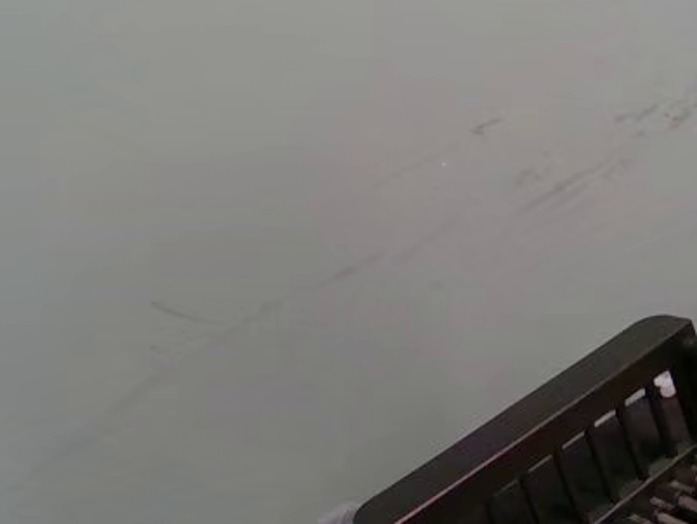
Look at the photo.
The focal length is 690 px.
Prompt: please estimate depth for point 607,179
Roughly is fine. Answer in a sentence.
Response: In camera coordinates, point 607,179 has a depth of 51 centimeters.

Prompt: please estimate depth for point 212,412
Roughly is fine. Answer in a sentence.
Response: In camera coordinates, point 212,412 has a depth of 45 centimeters.

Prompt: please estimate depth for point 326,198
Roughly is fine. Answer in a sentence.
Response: In camera coordinates, point 326,198 has a depth of 44 centimeters.

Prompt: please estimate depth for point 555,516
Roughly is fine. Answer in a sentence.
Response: In camera coordinates, point 555,516 has a depth of 40 centimeters.

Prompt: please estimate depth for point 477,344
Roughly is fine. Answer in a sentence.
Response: In camera coordinates, point 477,344 has a depth of 50 centimeters.

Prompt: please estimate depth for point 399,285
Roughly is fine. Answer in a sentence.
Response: In camera coordinates, point 399,285 has a depth of 47 centimeters.

